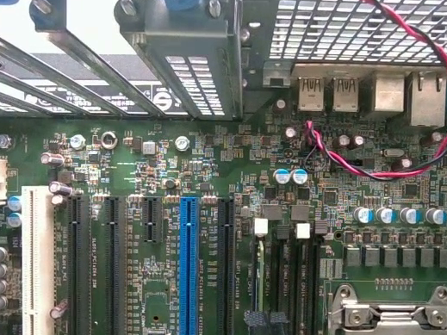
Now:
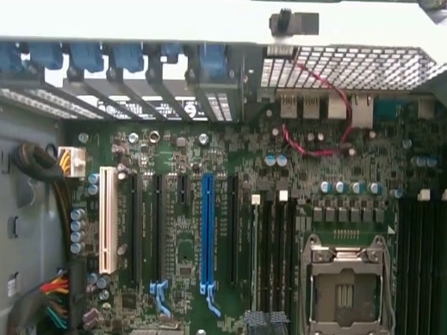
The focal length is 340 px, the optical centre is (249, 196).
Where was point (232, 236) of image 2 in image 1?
[226, 287]
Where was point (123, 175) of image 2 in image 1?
[60, 198]
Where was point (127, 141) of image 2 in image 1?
[68, 147]
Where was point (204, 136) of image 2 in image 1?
[183, 139]
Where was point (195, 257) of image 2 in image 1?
[171, 319]
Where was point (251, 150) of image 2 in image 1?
[254, 159]
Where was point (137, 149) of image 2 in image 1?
[83, 158]
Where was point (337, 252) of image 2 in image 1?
[381, 312]
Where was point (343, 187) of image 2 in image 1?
[391, 215]
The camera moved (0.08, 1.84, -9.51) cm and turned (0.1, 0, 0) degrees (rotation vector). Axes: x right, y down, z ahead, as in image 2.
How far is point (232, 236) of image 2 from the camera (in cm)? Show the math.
Same point in image 1: (226, 287)
Lens distortion: small
Corrected for the turn = (226, 287) rotated by (-0.1, 0, 0) degrees = (226, 288)
Disparity in y = 288 - 236 = 52 px
Pixels from centre = 288 - 196 = 92 px
Depth = (focal length * move down - pixels from centre * move ahead) / disparity = (340 * 1.84 - 92 * (-9.51)) / 52 = (625.6 - (-874.92)) / 52 = 1500.52 / 52 = 28.9 cm
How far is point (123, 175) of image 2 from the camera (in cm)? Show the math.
Same point in image 1: (60, 198)
Lens distortion: small
Corrected for the turn = (60, 198) rotated by (-0.1, 0, 0) degrees = (60, 199)
Disparity in x = 60 - 123 = -63 px
Pixels from centre = 60 - 249 = -189 px
Depth = (focal length * move right - pixels from centre * move ahead) / disparity = (340 * 0.08 - (-189) * (-9.51)) / (-63) = (27.2 - 1797.39) / (-63) = -1770.19 / (-63) = 28.1 cm
